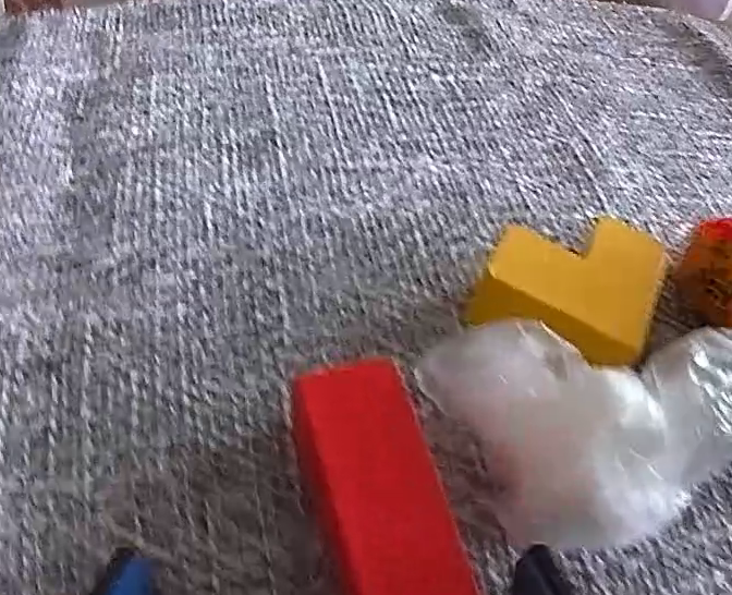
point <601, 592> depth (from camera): 4.8 inches
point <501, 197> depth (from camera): 7.6 inches
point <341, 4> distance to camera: 10.1 inches
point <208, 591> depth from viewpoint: 4.5 inches
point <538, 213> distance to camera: 7.5 inches
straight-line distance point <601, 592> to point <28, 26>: 10.7 inches
